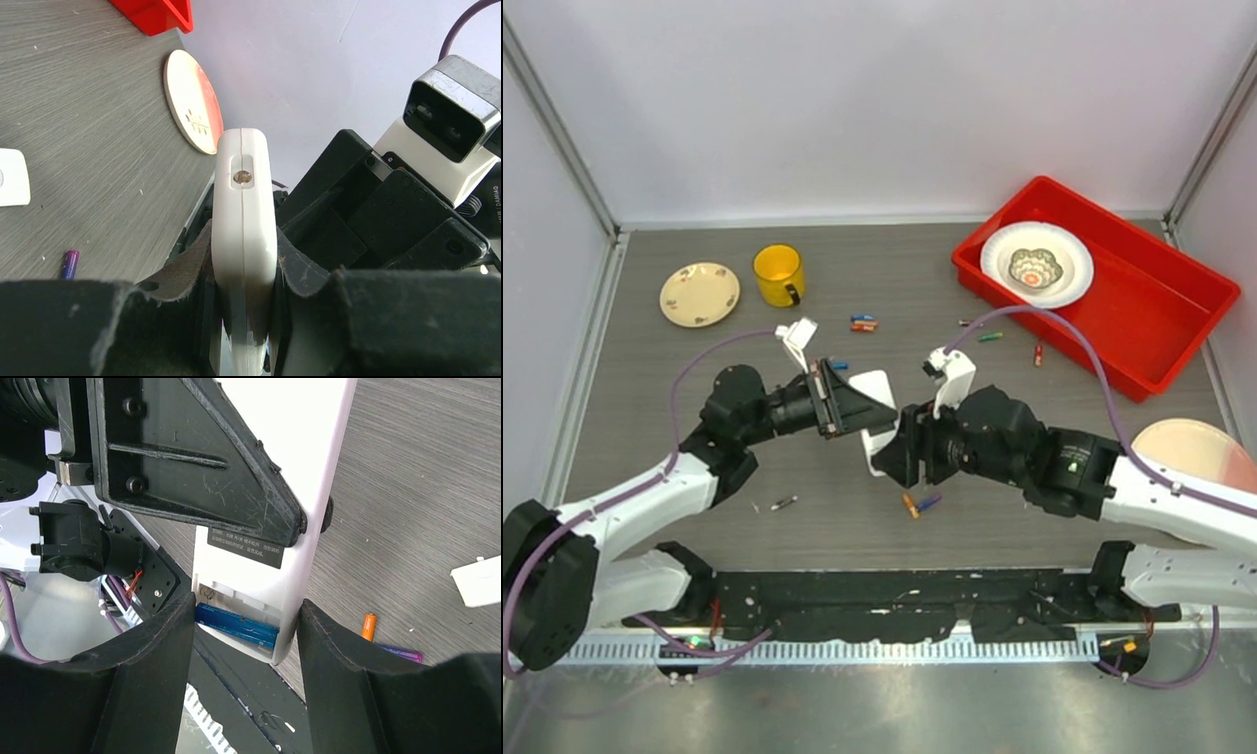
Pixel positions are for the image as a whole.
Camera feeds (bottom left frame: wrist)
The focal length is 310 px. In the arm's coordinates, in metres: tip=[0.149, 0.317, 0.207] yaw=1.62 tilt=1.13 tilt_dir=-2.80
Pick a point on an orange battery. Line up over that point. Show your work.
Orange battery: at (367, 627)
Where the gripper would land: (245, 602)
Gap right in the picture ≈ 0.022 m
Gap up in the picture ≈ -0.014 m
Picture right, in the arm's axes = (cos(yaw), sin(yaw)) = (cos(1.62), sin(1.62)) = (-0.049, 0.999)
Picture up, in the arm's axes = (-sin(yaw), cos(yaw)) = (-0.999, -0.049)
Move = gap right · picture right + gap up · picture up = 0.022 · (-0.049, 0.999) + (-0.014) · (-0.999, -0.049) = (0.013, 0.023) m
Goal = tip + move = (0.149, 0.317) + (0.013, 0.023) = (0.162, 0.340) m
Distance to move = √(0.013² + 0.023²) = 0.026 m
Lined up before the move (within 0.02 m)? 0.026 ≥ 0.02, so no
